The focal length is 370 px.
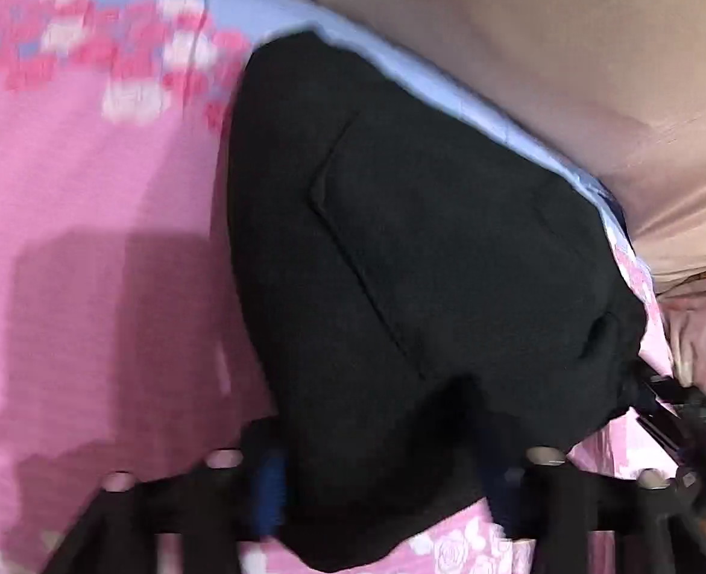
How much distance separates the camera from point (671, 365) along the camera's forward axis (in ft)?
1.677

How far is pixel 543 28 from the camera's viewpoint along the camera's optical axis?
215mm

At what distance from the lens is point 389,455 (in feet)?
0.359

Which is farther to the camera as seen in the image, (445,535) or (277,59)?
(277,59)

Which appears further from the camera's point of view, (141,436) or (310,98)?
(310,98)

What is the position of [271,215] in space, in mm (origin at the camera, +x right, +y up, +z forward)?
(-30, 26, 133)

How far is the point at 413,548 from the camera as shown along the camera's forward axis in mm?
131

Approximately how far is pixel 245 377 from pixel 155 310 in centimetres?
4.1

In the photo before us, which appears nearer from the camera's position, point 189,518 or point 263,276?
point 189,518

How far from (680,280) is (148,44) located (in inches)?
35.09

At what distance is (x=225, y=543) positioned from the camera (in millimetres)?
52

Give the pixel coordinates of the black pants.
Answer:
[422,275]

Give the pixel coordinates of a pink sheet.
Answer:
(54,202)

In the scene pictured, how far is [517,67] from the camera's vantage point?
0.271 metres

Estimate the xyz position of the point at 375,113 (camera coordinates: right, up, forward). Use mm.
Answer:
(10, 89, 177)

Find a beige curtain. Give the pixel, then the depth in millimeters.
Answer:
(536, 9), 199 millimeters

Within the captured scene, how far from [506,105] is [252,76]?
289mm

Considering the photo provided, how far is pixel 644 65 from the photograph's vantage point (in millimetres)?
203

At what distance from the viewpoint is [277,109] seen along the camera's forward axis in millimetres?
153
